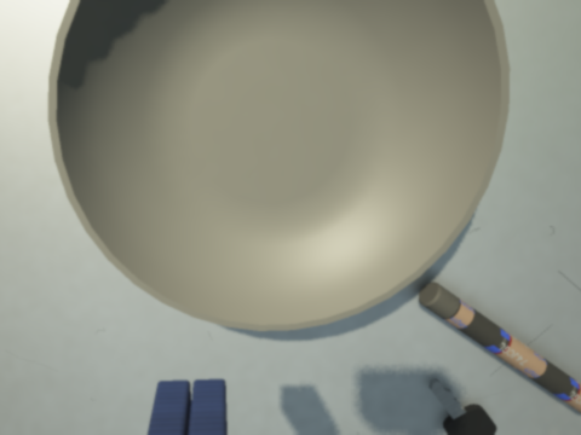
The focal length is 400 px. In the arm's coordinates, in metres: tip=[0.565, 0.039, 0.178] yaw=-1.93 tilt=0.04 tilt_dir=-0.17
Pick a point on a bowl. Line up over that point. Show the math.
Bowl: at (276, 145)
Going straight down, the gripper lands at: (207, 265)
Offset right in the picture ~ 0.031 m
Offset up in the picture ~ 0.051 m
Picture right, in the arm's axes = (cos(yaw), sin(yaw)) = (cos(-1.93), sin(-1.93)) = (-0.352, -0.936)
Picture up, in the arm's axes = (-sin(yaw), cos(yaw)) = (0.936, -0.352)
Move = offset right * picture right + offset up * picture up = 0.031 * (-0.352, -0.936) + 0.051 * (0.936, -0.352) = (0.037, -0.047) m
Goal = tip + move = (0.565, 0.039) + (0.037, -0.047) = (0.602, -0.008) m
Length of the move = sqrt(0.037**2 + (-0.047)**2) = 0.060 m
Already lined up (within 0.02 m)? 0.060 >= 0.02, so no
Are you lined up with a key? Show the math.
Key: at (462, 416)
Going straight down, the gripper lands at: (207, 265)
Offset right in the picture ~ 0.138 m
Offset up in the picture ~ -0.103 m
Picture right, in the arm's axes = (cos(yaw), sin(yaw)) = (cos(-1.93), sin(-1.93)) = (-0.352, -0.936)
Picture up, in the arm's axes = (-sin(yaw), cos(yaw)) = (0.936, -0.352)
Move = offset right * picture right + offset up * picture up = 0.138 * (-0.352, -0.936) + (-0.103) * (0.936, -0.352) = (-0.145, -0.093) m
Goal = tip + move = (0.565, 0.039) + (-0.145, -0.093) = (0.420, -0.054) m
Length of the move = sqrt((-0.145)**2 + (-0.093)**2) = 0.172 m
Lined up (within 0.02 m)? 0.172 >= 0.02, so no
